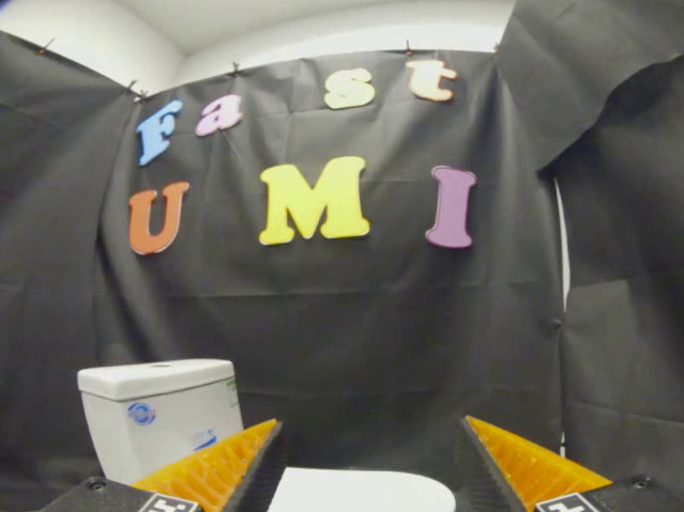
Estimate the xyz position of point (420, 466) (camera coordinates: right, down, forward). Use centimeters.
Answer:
(26.8, 87.4, 100.5)

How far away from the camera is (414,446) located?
3.397 ft

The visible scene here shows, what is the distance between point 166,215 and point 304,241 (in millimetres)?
665

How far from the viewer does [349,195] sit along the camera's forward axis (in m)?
1.211

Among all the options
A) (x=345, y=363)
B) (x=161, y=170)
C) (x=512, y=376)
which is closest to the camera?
(x=512, y=376)

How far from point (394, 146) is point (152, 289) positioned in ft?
3.963

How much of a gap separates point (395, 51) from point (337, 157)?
70.4cm

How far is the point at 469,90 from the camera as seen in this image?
1173mm

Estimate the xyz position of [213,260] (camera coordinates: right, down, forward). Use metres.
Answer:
(-0.512, 0.010, 1.309)

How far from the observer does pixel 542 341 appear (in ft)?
3.110

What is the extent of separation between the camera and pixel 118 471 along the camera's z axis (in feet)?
1.247

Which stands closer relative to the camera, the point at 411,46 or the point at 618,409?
the point at 618,409

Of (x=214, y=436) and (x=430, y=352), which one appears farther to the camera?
(x=430, y=352)

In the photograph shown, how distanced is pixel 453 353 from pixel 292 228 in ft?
2.499

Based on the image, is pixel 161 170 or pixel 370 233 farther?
pixel 161 170

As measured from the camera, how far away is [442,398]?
3.475 ft

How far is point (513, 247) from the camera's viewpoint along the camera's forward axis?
103.7 centimetres

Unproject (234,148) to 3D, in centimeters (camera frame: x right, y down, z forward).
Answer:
(-45.9, -53.0, 134.9)

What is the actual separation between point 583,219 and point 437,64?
3.153 feet

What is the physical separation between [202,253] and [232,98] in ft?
2.769

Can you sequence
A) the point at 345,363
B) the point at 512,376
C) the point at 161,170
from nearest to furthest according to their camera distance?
1. the point at 512,376
2. the point at 345,363
3. the point at 161,170

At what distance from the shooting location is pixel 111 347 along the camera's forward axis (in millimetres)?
1302

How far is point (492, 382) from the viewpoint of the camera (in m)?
1.008
